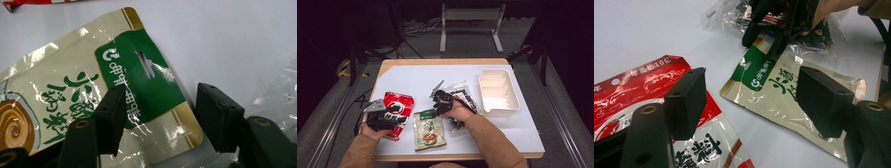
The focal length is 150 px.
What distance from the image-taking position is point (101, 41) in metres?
0.13

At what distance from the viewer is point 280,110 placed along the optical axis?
95 millimetres

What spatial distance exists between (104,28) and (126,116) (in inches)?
3.24

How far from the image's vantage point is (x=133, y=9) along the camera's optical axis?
137mm

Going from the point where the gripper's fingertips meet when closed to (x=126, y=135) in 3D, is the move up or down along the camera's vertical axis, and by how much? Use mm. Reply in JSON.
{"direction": "down", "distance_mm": 29}

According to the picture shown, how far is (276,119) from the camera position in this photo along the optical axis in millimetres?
92

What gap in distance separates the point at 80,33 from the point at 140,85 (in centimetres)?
8.1

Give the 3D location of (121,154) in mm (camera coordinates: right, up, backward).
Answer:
(-19, -49, -104)

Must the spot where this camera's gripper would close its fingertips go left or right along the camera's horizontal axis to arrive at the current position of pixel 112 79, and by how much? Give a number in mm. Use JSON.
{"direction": "left", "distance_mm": 36}

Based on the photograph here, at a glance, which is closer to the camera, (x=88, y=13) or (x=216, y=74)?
(x=216, y=74)

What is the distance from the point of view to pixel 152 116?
0.10 metres

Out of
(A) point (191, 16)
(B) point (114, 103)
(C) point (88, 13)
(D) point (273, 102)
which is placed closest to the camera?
(B) point (114, 103)

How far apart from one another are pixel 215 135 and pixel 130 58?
0.08 metres

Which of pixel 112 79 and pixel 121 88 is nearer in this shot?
pixel 121 88

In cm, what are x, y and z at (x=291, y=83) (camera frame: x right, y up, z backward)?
(9.4, 0.1, -9.9)

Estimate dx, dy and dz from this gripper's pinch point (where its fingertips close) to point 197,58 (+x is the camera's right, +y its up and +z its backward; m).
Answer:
(0.029, 0.026, -0.004)

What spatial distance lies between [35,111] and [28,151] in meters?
0.03

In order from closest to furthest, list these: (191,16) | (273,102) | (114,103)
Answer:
(114,103) → (273,102) → (191,16)

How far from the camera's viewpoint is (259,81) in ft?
0.34

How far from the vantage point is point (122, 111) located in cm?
8.3

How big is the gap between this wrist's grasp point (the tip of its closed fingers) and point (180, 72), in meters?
0.02

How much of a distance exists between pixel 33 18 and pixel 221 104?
195mm

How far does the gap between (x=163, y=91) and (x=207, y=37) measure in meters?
0.06

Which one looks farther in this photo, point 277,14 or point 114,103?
point 277,14

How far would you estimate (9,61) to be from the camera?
0.498 ft

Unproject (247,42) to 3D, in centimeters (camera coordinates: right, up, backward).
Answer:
(7.4, 3.1, -11.2)

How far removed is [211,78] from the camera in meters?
0.11
